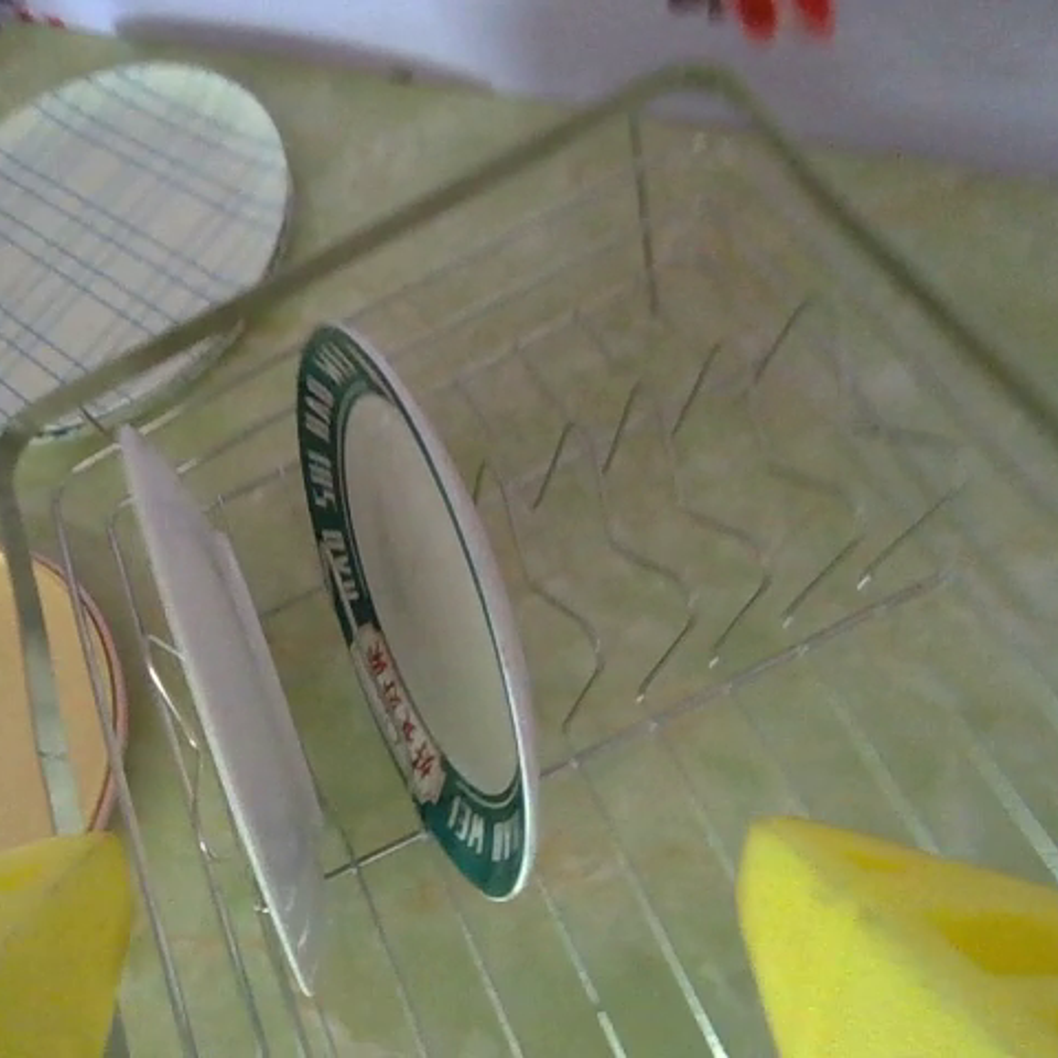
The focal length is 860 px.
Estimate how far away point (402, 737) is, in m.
0.332
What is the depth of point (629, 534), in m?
0.361
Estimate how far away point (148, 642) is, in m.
0.398
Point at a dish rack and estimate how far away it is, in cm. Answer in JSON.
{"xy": [805, 549], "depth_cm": 34.1}
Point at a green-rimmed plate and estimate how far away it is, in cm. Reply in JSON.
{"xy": [400, 538], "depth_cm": 29.3}
